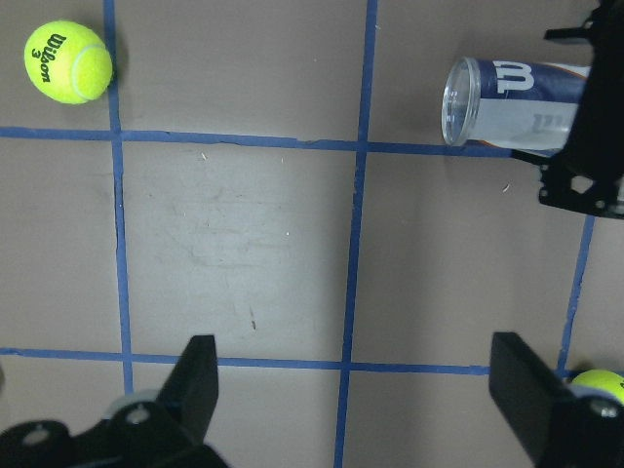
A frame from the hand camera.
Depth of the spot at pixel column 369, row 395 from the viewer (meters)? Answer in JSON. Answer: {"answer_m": 0.513}
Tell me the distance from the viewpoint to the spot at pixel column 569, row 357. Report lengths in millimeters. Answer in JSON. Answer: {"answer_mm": 504}
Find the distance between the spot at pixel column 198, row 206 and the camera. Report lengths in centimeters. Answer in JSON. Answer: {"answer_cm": 45.8}
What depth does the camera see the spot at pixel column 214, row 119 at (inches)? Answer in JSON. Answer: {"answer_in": 17.2}
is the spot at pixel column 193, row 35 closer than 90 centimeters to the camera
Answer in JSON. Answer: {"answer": true}
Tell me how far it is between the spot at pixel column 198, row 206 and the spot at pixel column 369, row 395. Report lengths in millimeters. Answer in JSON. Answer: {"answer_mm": 280}
